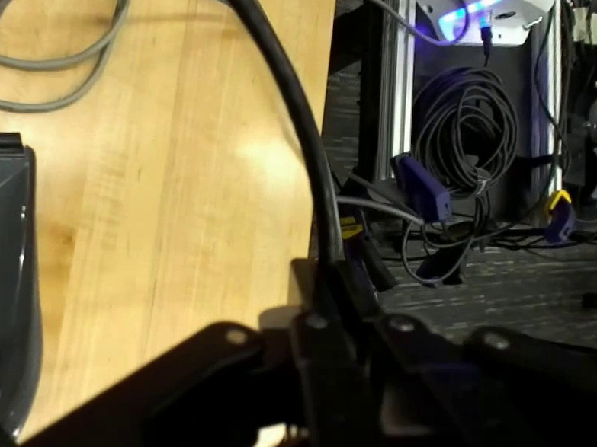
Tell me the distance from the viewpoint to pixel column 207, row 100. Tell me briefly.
16.0 in.
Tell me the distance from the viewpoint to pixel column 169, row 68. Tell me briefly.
15.5 in.
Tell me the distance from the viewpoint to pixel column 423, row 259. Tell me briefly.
31.4 in.
